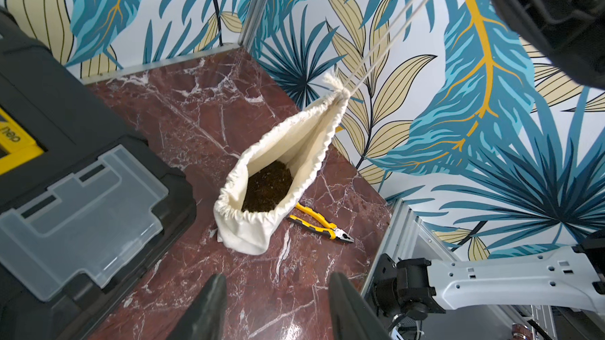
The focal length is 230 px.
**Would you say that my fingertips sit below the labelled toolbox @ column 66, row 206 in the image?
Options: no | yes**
yes

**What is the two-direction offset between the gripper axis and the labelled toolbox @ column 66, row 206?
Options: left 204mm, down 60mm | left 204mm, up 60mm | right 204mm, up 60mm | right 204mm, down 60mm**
left 204mm, down 60mm

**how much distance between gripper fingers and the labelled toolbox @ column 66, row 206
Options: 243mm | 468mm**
243mm

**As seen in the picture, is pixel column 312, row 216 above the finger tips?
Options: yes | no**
yes

